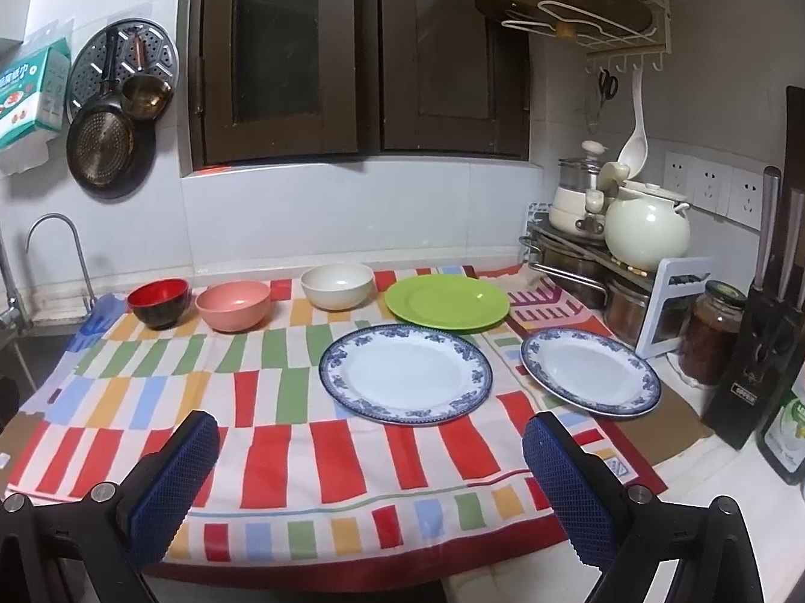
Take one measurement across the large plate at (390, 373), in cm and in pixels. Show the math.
True size ≈ 19.6 cm
Edge pixels: (320, 368), (491, 380)
Apparent size = √((491 − 320)² + (380 − 368)²) = 171 px
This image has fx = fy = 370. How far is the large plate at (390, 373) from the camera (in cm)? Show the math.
Distance = focal length × true size / apparent size = 370 × 19.6 / 171 = 42.4 cm
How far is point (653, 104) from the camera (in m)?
0.42
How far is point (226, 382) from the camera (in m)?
0.41
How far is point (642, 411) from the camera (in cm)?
31.4
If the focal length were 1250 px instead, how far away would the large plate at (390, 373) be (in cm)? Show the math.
Distance = focal length × true size / apparent size = 1250 × 19.6 / 171 = 143.3 cm
